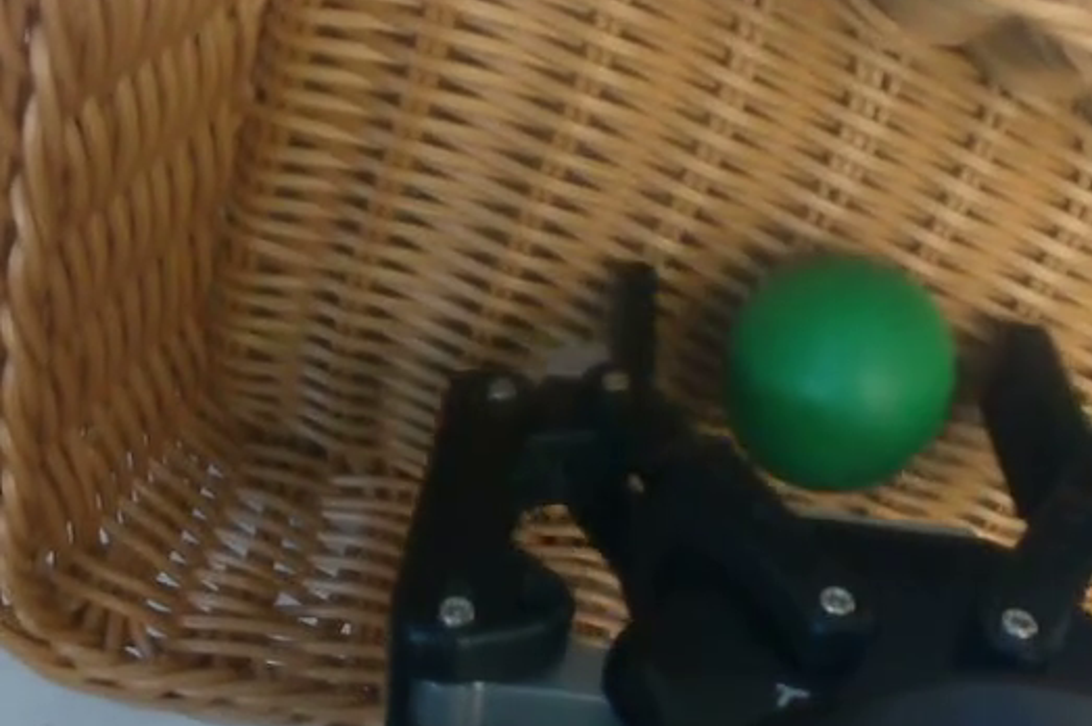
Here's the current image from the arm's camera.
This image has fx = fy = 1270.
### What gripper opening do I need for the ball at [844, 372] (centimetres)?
about 4.2 centimetres

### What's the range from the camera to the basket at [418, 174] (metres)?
about 0.233 metres

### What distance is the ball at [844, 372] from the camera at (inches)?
about 8.8 inches

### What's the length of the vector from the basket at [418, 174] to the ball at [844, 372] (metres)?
about 0.086 metres

